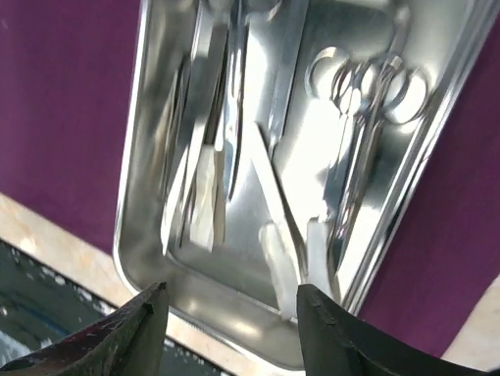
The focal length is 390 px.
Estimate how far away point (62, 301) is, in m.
0.376
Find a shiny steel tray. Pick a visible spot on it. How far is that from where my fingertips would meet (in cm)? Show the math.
Where the fingertips would meet: at (233, 286), depth ≈ 14.9 cm
Shiny steel tray: at (222, 280), depth ≈ 28.2 cm
Ahead = object depth − fingertip depth = 28.2 − 14.9 = 13.3 cm
Right of the fingertips ≈ -1.2 cm
Down from the fingertips ≈ 1.4 cm
Distance = √(ahead² + right² + down²) = √(13.3² + (-1.2)² + 1.4²) = 13.4 cm
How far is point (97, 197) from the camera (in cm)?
31.0
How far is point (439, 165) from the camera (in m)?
0.200
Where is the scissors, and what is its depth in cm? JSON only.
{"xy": [253, 10], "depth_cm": 21.5}
